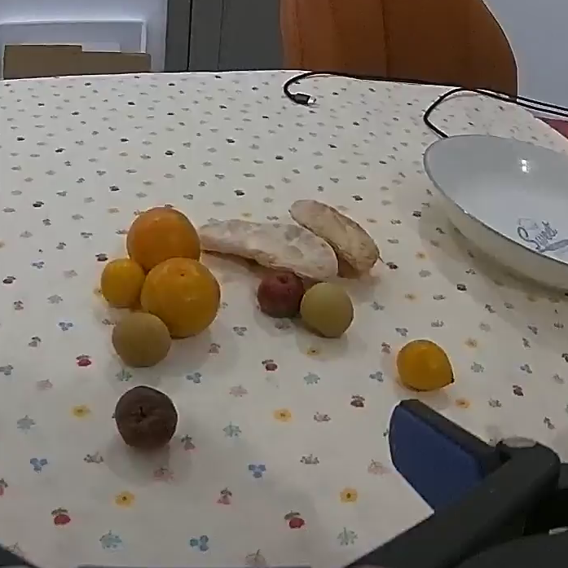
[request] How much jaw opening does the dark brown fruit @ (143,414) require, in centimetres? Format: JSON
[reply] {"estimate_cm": 2.6}
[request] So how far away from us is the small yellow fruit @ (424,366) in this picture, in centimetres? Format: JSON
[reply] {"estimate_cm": 27.7}
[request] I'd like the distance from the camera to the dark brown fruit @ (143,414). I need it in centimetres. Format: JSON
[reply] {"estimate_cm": 24.2}
